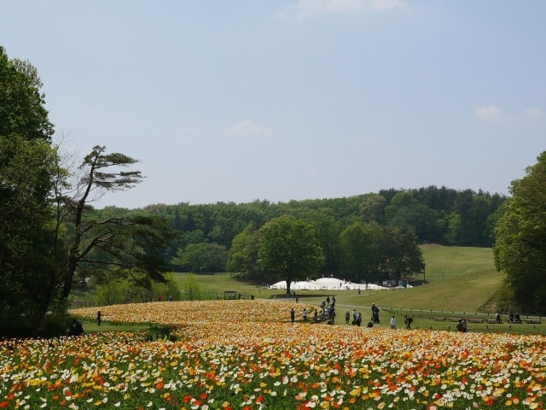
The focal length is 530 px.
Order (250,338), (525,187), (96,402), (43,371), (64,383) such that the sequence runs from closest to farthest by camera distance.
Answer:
(96,402)
(64,383)
(43,371)
(250,338)
(525,187)

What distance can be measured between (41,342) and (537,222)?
4126 centimetres

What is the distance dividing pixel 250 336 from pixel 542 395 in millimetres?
15961

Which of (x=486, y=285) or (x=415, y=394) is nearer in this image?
(x=415, y=394)

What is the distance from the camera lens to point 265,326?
31.6 meters

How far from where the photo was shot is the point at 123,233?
3834cm

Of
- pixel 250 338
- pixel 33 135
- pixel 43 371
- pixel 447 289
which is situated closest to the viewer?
pixel 43 371

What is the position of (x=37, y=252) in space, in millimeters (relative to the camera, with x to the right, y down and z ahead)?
(-13162, 2652, 29656)

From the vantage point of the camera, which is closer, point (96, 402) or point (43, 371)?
point (96, 402)

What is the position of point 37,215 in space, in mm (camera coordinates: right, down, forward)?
(-12753, 579, 28734)

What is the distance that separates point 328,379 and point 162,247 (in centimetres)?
2925

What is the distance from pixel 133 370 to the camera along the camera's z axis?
12688 mm

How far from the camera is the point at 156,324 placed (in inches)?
1575

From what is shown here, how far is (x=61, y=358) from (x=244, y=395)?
28.6 ft

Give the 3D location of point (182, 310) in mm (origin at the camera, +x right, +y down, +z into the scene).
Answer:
(-9297, 10781, 54188)

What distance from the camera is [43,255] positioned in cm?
2955

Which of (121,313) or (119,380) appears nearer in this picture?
(119,380)

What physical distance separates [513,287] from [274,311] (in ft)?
86.7

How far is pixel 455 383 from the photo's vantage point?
917cm

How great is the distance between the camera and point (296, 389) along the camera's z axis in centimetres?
1019

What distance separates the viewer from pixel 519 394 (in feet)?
29.9

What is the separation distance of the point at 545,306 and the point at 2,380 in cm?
5664

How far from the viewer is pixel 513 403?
27.2 ft
